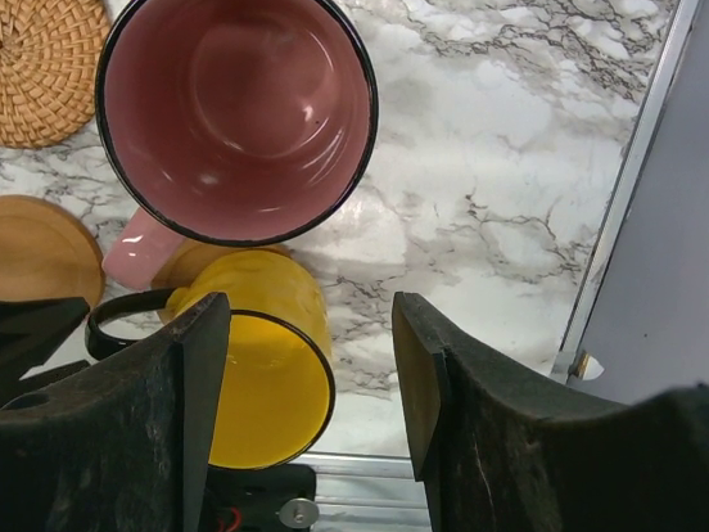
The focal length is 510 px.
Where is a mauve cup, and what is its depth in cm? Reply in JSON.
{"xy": [235, 97], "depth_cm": 25.7}
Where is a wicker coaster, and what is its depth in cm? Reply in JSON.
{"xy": [13, 26], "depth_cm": 24.9}
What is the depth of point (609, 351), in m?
0.37
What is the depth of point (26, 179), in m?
0.28
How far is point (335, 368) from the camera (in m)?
0.34
